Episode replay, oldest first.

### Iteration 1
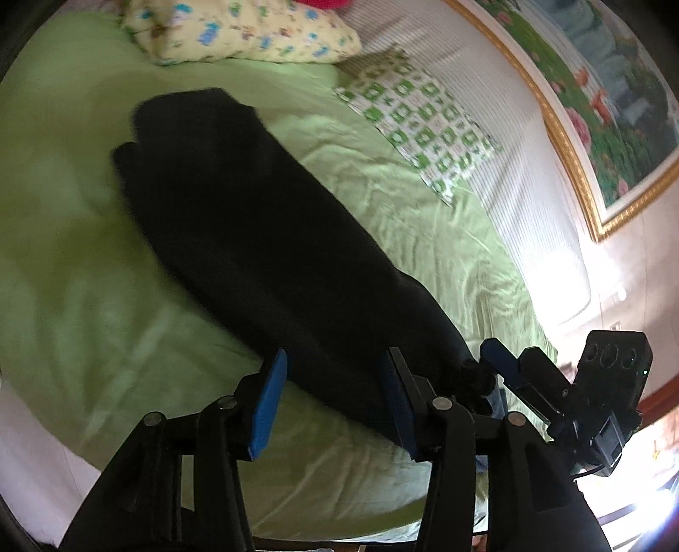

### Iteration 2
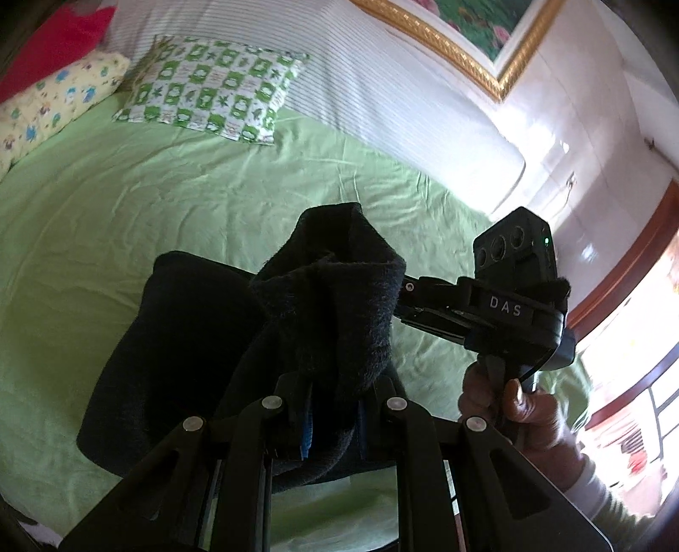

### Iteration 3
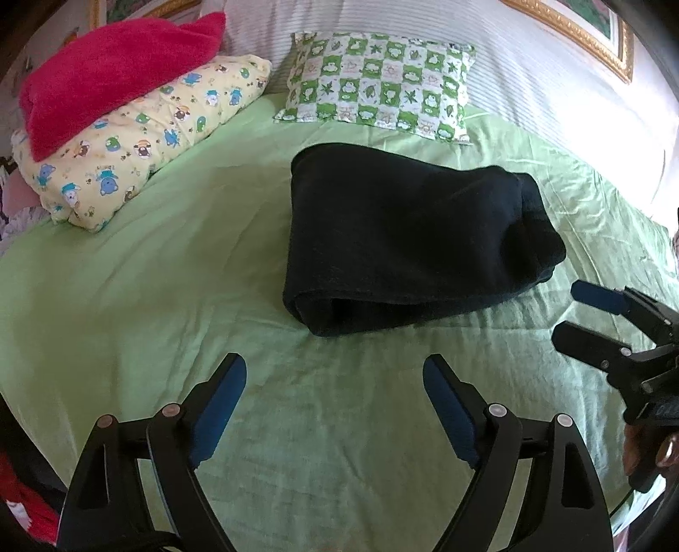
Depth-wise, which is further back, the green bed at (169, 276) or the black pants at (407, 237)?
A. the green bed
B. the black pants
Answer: A.
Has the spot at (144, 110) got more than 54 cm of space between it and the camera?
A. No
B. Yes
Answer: A.
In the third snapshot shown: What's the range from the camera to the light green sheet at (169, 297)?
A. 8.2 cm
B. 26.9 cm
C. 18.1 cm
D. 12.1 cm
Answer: C.
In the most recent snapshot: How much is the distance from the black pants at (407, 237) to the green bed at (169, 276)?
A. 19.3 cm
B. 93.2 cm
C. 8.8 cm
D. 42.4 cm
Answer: A.
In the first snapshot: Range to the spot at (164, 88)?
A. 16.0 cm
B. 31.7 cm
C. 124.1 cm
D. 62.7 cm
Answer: A.
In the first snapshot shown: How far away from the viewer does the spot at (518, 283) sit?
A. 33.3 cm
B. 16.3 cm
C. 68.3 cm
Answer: C.
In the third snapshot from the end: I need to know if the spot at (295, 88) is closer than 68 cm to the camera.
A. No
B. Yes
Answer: B.
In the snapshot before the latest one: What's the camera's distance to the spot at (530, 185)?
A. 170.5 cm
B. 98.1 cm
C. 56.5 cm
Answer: B.
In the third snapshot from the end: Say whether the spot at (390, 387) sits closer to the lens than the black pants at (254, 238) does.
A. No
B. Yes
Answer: B.
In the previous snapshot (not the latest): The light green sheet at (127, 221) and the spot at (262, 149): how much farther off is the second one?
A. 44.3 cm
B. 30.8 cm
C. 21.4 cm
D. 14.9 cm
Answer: C.
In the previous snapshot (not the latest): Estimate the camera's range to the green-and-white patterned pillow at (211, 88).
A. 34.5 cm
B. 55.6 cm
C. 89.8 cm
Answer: A.
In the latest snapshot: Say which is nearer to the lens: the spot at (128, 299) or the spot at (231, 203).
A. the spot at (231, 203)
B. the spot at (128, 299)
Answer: B.
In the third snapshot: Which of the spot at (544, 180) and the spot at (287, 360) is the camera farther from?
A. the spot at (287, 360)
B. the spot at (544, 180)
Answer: B.
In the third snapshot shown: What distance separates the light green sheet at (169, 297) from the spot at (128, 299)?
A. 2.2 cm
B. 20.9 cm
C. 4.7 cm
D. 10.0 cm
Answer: C.
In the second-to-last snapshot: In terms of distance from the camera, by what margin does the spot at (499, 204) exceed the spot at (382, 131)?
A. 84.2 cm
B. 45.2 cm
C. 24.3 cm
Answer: C.
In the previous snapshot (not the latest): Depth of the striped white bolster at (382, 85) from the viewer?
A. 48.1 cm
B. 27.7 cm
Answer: A.
